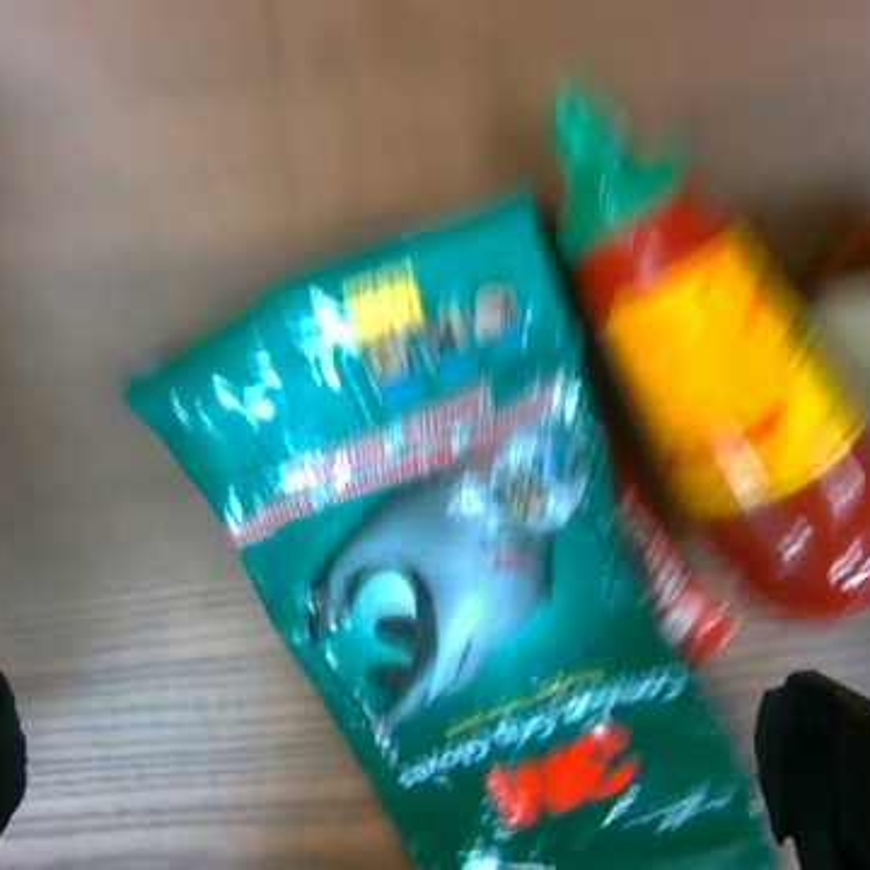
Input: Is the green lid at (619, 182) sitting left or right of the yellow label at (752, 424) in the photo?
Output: Left.
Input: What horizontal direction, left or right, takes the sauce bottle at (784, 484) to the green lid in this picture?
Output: Left.
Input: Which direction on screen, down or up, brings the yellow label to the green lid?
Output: Up.
